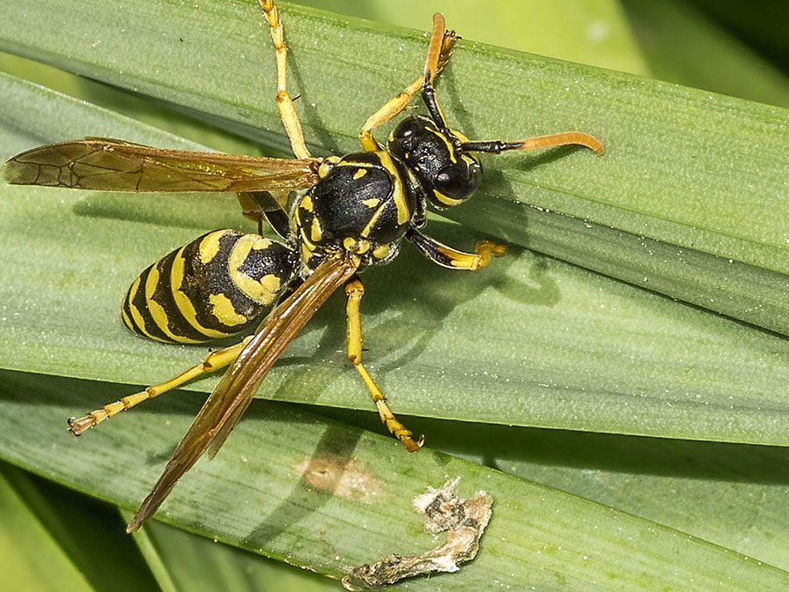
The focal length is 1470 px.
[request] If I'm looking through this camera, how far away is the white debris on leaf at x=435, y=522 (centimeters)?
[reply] 5.9 cm.
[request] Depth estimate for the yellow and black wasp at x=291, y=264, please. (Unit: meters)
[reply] 0.064 m.
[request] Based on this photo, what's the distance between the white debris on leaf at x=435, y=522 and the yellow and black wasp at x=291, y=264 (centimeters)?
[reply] 1.3 cm.
